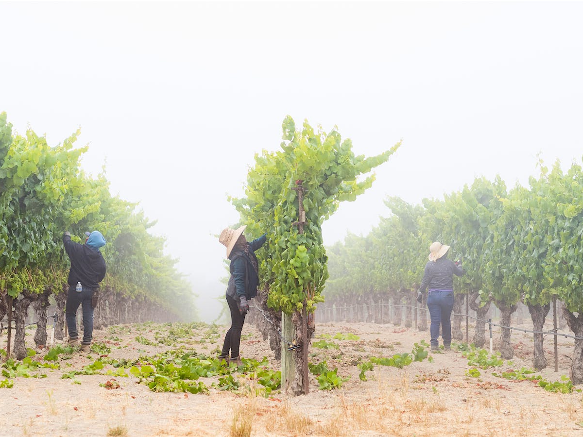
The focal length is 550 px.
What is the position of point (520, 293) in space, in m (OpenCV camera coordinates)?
(5.54, 1.81, 13.29)

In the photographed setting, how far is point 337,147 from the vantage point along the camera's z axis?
8407 mm

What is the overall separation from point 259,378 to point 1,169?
16.6 feet

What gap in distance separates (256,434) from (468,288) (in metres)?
11.6

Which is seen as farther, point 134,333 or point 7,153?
point 134,333

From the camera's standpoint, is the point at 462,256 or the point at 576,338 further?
the point at 462,256

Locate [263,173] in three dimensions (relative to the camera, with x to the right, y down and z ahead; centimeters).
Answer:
(-53, -84, 1026)

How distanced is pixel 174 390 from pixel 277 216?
2930mm

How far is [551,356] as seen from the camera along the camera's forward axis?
1359cm

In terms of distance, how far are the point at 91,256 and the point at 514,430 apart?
8.52 metres

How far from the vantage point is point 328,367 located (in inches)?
393

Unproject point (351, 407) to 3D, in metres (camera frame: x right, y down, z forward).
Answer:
(0.76, 2.38, 6.92)

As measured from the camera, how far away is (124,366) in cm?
972

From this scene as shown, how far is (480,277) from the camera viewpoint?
15215 mm

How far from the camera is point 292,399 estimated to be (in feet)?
25.2

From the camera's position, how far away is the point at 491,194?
15340mm

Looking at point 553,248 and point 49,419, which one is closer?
point 49,419

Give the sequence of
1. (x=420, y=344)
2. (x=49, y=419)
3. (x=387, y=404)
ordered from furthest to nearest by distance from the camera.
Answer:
(x=420, y=344) > (x=387, y=404) > (x=49, y=419)

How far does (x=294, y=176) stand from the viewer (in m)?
8.16

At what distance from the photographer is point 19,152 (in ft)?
28.2

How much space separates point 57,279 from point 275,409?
7.01 m

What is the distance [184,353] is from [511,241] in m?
8.06

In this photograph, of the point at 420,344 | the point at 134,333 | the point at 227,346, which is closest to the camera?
the point at 227,346
